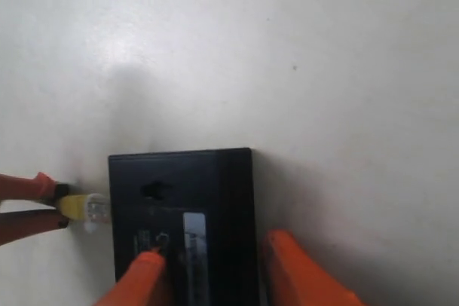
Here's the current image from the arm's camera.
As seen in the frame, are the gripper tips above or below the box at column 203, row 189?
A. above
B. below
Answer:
B. below
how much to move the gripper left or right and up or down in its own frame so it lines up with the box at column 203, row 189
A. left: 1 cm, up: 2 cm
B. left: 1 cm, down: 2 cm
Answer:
A. left: 1 cm, up: 2 cm
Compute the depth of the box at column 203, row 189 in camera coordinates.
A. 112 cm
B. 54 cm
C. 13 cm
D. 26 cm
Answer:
C. 13 cm
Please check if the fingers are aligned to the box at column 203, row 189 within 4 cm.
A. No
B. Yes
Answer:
B. Yes
